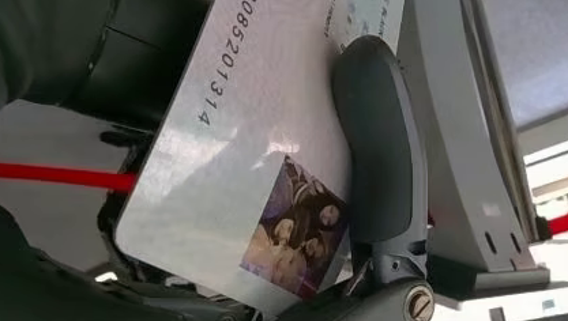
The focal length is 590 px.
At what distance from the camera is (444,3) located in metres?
1.414

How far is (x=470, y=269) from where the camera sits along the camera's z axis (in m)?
1.092

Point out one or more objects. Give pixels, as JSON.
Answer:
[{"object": "ID card", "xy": [264, 90]}]

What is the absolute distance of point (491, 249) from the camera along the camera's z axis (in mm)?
1131

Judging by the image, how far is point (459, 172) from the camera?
119.5 centimetres

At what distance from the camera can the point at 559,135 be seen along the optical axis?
142.71 inches

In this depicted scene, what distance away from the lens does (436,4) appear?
54.39 inches

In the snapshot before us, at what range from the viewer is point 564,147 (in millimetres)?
3644
